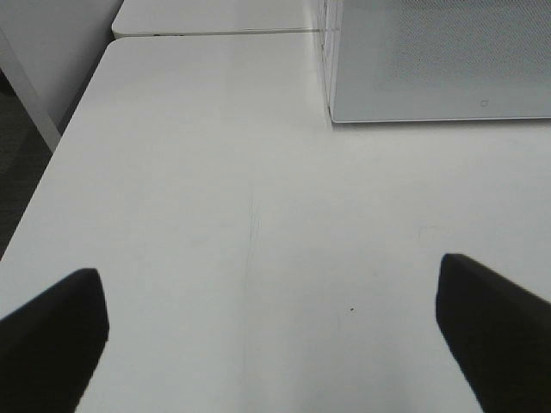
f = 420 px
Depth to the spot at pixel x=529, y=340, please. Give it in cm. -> Approx. 8.3 centimeters.
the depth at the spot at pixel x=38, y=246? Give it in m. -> Approx. 0.430 meters.
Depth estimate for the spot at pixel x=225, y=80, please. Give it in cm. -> Approx. 60.6 centimeters.
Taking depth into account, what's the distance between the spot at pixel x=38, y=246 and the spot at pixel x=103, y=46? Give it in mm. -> Approx. 411 millimeters.
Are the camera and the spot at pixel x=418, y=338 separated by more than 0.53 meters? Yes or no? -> No.
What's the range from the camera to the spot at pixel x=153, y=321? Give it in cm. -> Approx. 37.2 centimeters.
